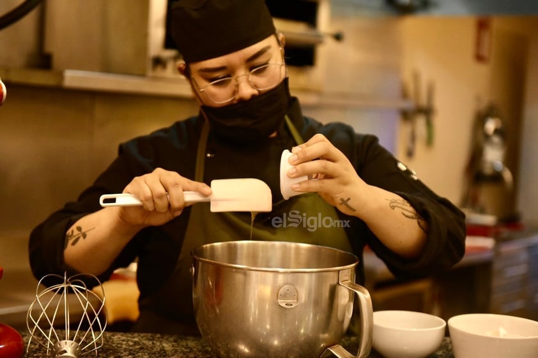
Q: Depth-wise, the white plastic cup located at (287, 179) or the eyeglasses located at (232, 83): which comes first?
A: white plastic cup
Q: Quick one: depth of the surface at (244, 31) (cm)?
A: 161.7
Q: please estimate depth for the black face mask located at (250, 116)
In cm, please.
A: 164.6
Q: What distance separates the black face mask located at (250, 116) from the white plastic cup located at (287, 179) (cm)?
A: 24.5
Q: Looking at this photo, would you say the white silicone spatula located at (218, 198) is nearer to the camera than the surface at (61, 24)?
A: Yes
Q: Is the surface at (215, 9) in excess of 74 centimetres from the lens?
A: Yes
